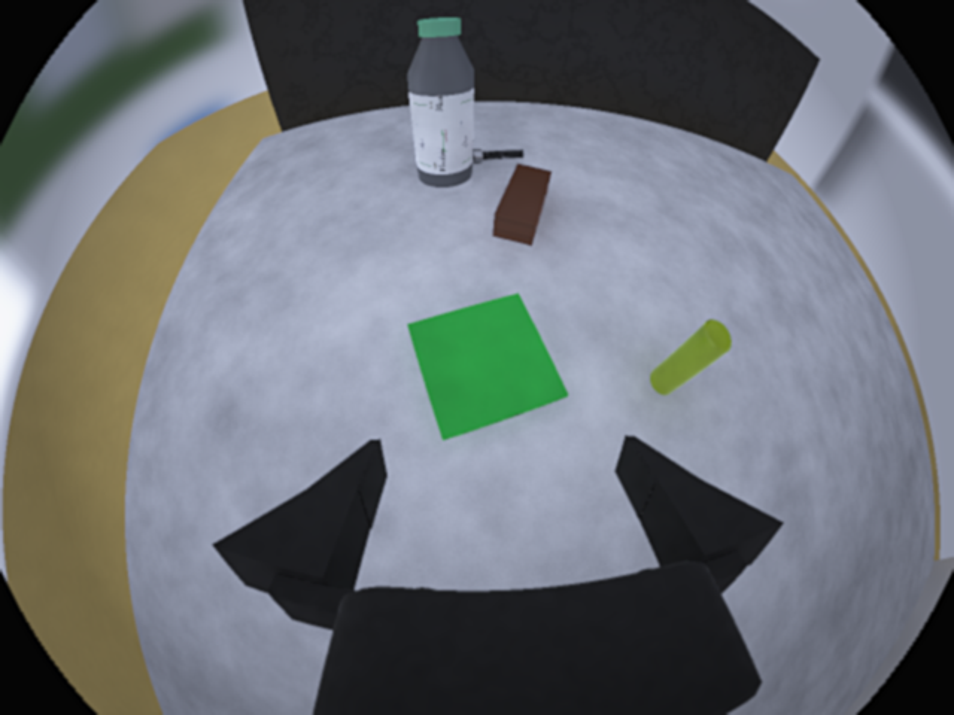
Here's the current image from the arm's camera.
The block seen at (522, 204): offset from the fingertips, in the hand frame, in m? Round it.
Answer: right by 0.03 metres / up by 0.09 metres / forward by 0.17 metres
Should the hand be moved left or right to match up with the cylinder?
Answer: right
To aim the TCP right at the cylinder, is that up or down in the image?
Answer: up
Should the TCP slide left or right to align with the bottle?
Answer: left
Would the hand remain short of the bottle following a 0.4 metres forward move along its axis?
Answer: nope
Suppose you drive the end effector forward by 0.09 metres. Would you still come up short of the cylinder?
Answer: nope
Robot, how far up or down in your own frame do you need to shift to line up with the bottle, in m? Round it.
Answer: up by 0.17 metres
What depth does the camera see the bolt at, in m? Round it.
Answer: 0.28 metres
